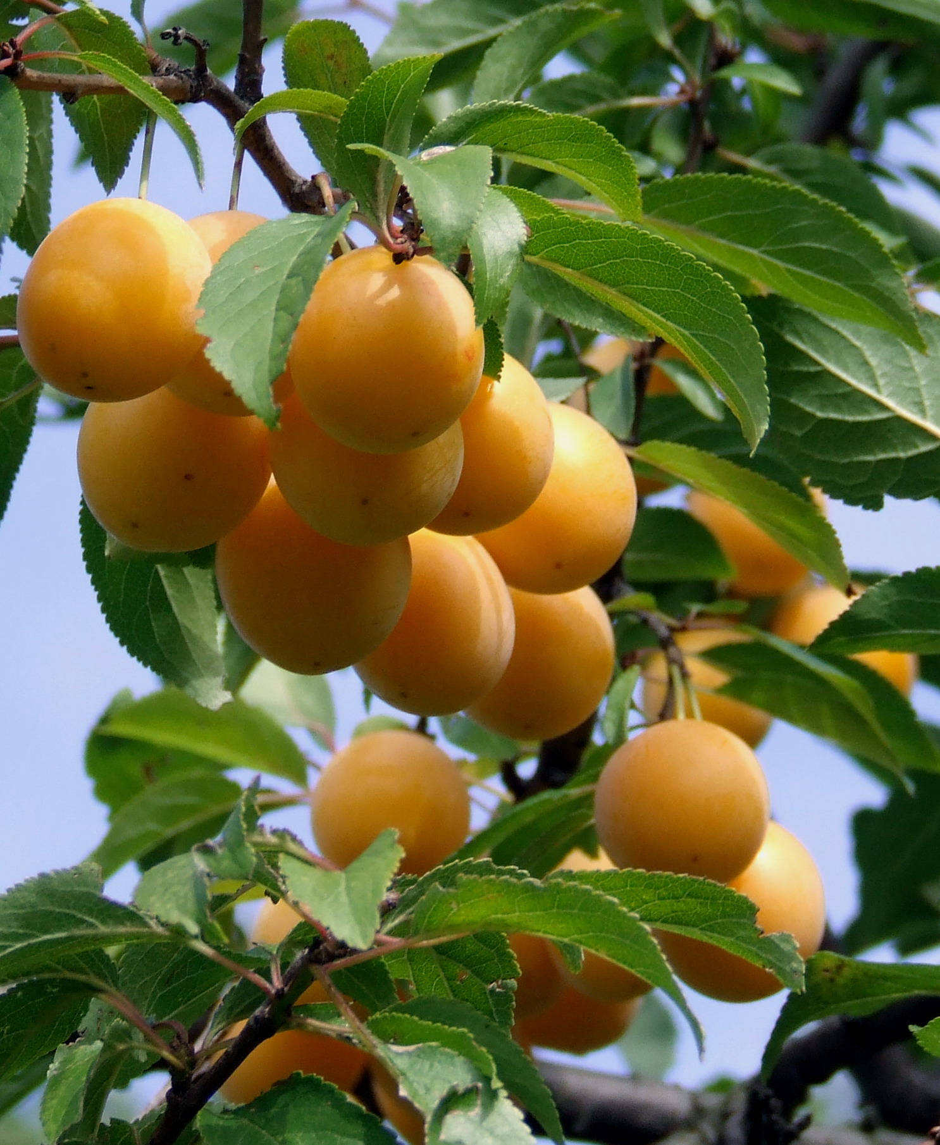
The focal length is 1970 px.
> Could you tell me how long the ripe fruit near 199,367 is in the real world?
Roughly 3.1 centimeters.
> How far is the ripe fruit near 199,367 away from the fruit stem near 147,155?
The distance is about 5.4 centimeters.
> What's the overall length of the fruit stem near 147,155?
Probably 1.5 centimeters.
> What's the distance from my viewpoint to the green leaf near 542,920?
About 29.7 centimeters.
